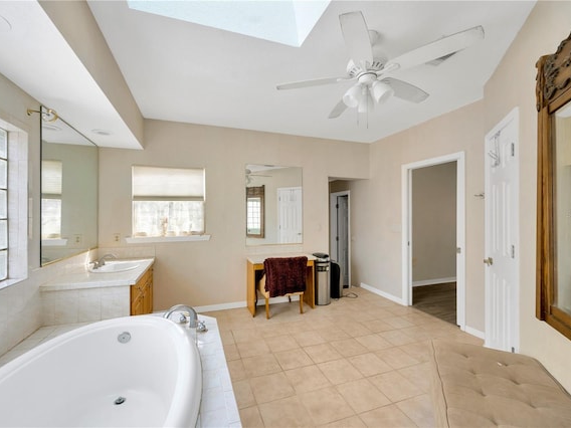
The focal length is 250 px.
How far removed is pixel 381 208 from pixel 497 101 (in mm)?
2282

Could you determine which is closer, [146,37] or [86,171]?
[146,37]

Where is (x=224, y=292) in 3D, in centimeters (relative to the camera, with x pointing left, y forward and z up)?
(88, 358, -113)

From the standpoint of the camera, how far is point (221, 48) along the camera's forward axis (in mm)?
1882

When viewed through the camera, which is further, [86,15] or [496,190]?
[496,190]

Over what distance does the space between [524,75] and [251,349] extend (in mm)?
3102

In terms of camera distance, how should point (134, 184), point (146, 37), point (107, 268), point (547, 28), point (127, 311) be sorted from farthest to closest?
point (134, 184), point (107, 268), point (127, 311), point (146, 37), point (547, 28)

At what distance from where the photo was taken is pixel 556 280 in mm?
1294

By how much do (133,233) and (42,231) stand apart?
130cm

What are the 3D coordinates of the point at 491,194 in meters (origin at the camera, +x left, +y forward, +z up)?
(-1.84, 2.29, 0.18)

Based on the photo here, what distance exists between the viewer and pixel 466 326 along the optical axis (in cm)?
299

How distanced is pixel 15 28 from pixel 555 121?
8.51ft

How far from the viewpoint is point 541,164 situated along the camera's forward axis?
1.38m

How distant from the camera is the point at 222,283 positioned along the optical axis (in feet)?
11.7

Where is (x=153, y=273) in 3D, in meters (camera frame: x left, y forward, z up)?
(1.73, 3.24, -0.78)

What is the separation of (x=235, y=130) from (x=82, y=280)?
2.60 meters

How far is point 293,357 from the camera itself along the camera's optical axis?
2.41 m

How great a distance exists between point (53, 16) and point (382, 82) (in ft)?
5.98

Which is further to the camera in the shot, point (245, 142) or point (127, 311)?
point (245, 142)

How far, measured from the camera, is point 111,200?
3.11m

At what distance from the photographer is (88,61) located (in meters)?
1.47

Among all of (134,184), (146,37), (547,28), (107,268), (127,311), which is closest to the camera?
(547,28)

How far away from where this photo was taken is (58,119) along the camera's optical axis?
6.83 feet
